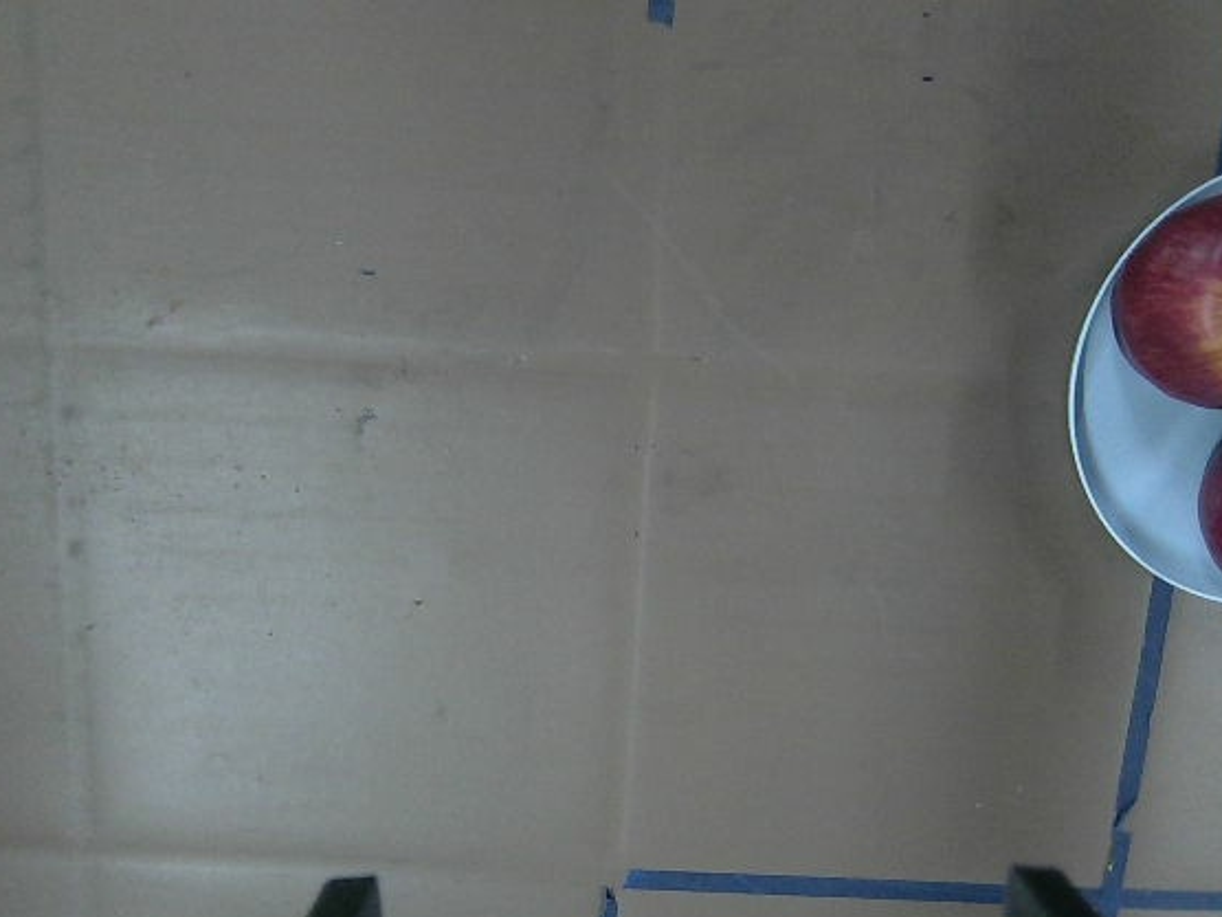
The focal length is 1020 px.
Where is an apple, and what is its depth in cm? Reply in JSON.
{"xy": [1209, 306], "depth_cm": 35.7}
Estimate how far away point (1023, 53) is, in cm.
40.6
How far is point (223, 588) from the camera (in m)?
0.442
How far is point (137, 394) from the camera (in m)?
0.426
